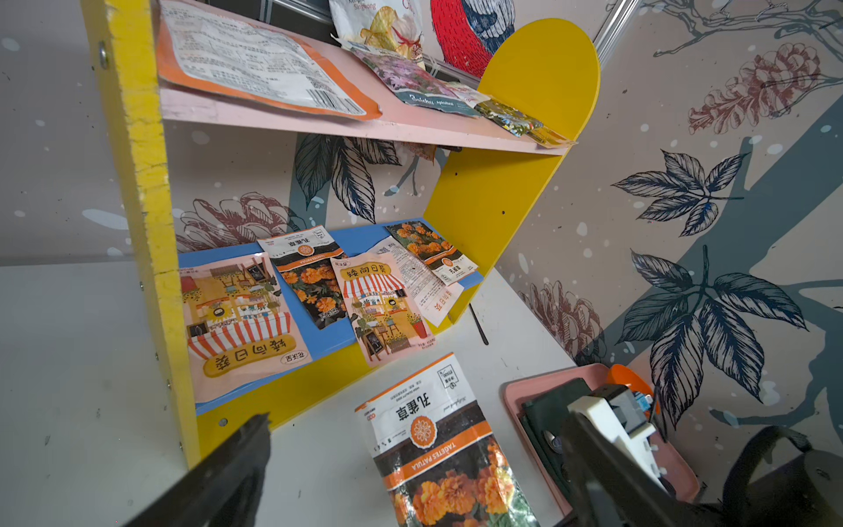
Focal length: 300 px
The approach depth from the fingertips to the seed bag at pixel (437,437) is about 9.8 cm.
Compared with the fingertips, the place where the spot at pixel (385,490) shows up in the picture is lower.
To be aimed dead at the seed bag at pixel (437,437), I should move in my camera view down.
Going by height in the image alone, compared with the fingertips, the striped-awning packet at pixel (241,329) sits higher.
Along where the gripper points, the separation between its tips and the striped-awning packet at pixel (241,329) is 19.9 cm.
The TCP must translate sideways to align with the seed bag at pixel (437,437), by 1.8 cm to the right.
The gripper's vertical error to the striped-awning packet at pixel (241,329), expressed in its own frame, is 12.8 cm down.
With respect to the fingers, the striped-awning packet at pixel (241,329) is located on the left.
